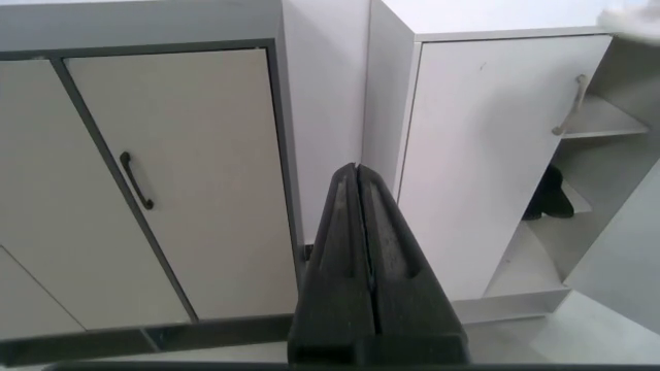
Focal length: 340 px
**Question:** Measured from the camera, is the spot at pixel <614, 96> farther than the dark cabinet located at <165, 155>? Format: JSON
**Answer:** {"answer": true}

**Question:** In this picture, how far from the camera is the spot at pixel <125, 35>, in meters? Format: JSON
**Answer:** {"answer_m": 0.419}

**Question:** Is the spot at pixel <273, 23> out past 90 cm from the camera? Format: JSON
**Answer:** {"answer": false}

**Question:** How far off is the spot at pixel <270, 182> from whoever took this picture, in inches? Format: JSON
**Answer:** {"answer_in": 21.1}

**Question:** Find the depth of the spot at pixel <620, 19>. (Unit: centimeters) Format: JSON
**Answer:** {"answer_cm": 43.0}

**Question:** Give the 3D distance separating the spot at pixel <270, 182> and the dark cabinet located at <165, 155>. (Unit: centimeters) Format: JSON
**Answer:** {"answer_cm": 15.7}

